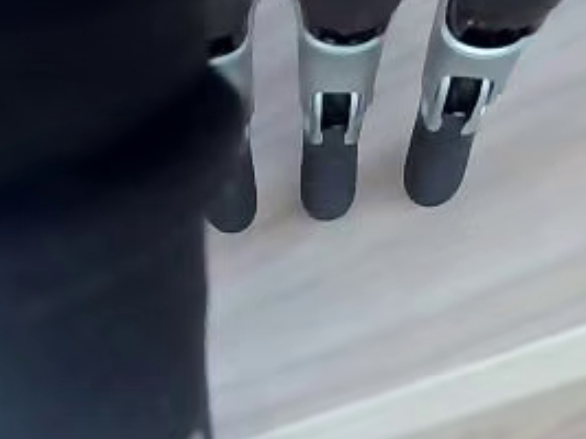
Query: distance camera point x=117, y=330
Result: Around 0.053 metres.
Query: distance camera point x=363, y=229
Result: Around 0.159 metres.
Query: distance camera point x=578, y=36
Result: Around 0.175 metres.
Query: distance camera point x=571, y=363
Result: Around 0.125 metres.
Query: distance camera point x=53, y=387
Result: Around 0.052 metres.
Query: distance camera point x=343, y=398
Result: Around 0.128 metres.
